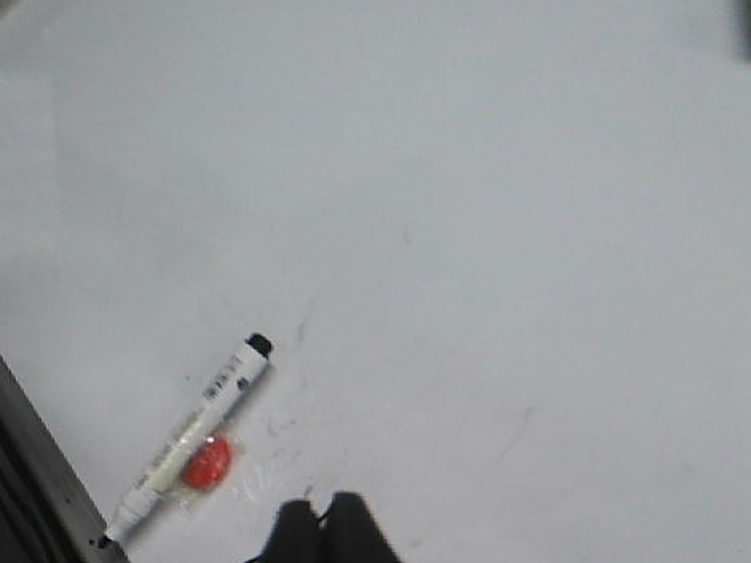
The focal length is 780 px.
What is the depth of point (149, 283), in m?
0.475
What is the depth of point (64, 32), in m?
0.651
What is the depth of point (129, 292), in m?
0.479
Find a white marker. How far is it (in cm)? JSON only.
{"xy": [249, 361], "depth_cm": 37.9}
